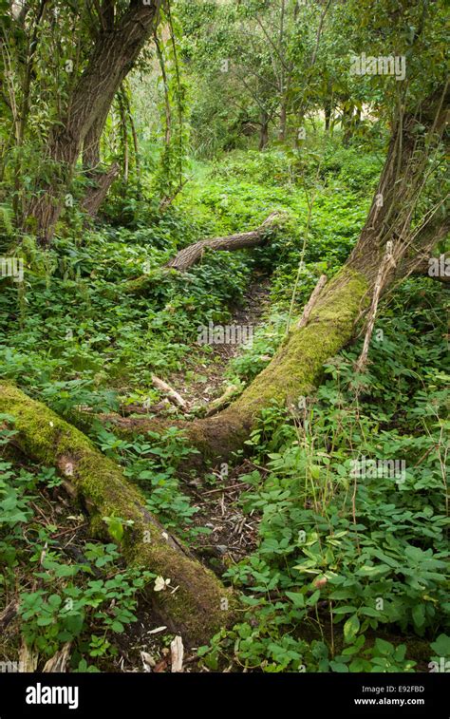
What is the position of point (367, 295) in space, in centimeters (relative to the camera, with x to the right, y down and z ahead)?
(149, -66, 561)

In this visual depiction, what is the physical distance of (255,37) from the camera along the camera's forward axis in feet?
59.6

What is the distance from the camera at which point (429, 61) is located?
5.08 meters

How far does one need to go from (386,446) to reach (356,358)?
5.98 feet

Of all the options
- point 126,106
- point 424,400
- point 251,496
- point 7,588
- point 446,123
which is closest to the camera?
point 7,588

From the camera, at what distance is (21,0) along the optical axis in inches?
245

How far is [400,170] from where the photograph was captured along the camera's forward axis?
19.1ft

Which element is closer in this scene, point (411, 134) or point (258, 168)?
point (411, 134)

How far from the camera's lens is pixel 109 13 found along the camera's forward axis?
20.4ft

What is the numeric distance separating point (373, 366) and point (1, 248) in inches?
155

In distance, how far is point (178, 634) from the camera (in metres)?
2.38

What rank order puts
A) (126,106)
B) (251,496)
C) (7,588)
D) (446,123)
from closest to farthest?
(7,588)
(251,496)
(446,123)
(126,106)

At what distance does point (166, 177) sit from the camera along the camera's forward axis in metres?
9.04

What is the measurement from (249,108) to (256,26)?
2675 mm

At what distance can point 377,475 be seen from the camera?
301 centimetres

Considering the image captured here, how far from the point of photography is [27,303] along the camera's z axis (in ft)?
16.8

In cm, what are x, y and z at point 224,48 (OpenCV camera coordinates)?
(-2, -1027, 1781)

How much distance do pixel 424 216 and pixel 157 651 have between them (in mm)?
4640

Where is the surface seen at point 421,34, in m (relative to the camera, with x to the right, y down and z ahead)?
(1.84, -3.04, 5.05)

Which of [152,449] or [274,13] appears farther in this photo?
[274,13]

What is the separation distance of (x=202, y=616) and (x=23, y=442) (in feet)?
4.51

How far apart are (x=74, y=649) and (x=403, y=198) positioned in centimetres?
521
